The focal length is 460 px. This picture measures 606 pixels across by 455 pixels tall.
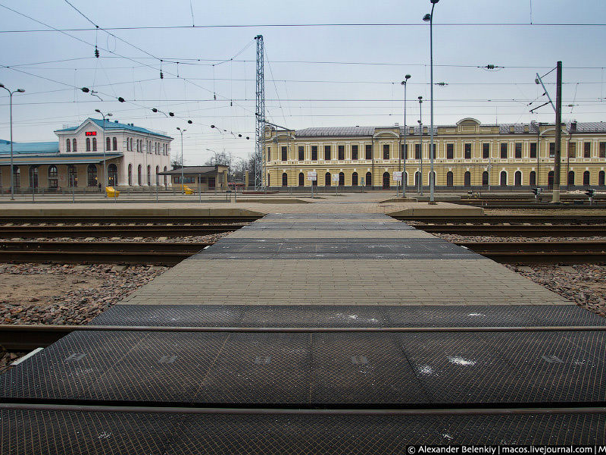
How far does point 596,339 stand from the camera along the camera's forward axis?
453 centimetres

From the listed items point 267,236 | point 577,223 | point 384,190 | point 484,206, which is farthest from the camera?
point 384,190

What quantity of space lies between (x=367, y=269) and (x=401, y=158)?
6507 cm

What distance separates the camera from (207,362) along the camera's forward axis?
398cm

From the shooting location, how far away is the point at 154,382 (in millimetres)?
3625

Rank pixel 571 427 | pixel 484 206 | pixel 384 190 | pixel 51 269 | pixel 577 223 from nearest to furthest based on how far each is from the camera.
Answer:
1. pixel 571 427
2. pixel 51 269
3. pixel 577 223
4. pixel 484 206
5. pixel 384 190

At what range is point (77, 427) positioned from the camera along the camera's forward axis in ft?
9.95

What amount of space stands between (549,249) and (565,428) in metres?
9.94

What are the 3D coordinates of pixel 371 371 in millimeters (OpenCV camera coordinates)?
(568, 1196, 3781)

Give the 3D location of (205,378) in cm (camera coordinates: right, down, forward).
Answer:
(-79, 122, 369)

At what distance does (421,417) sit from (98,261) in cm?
932

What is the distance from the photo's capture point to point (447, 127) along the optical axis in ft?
226

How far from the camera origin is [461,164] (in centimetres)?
6929

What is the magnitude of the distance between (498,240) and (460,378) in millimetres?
11260

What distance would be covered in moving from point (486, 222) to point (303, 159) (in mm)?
56237

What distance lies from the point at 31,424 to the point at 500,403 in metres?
3.24

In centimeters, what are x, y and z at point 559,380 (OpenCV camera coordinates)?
(203, 121, 362)

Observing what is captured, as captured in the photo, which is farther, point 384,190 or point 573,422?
point 384,190

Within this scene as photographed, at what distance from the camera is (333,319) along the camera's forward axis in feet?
17.1

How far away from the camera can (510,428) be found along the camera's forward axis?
9.82 feet

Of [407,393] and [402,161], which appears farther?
[402,161]

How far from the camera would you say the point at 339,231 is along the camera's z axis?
1405 cm
